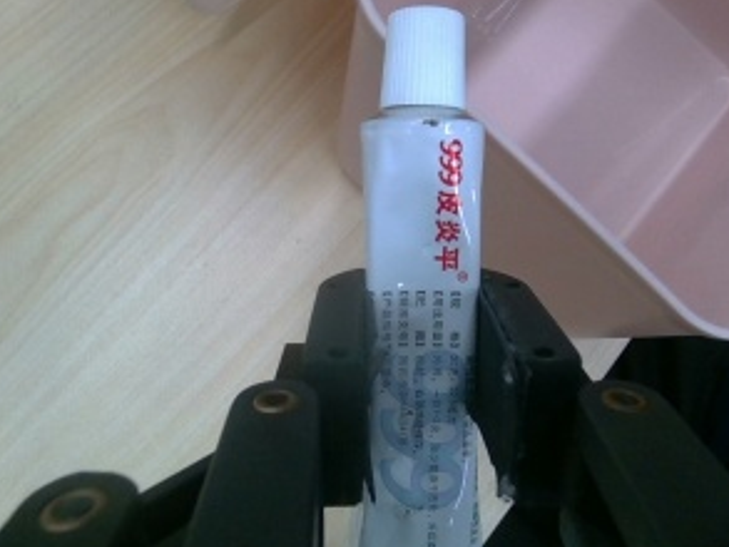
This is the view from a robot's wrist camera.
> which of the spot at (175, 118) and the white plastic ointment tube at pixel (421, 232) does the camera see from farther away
the spot at (175, 118)
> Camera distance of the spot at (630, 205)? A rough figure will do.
29 cm
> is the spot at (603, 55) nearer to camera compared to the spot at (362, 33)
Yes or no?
no
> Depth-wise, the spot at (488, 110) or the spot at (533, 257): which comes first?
the spot at (533, 257)
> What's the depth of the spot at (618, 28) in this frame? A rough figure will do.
30 cm
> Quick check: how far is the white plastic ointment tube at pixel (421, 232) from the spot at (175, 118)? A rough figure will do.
21 cm
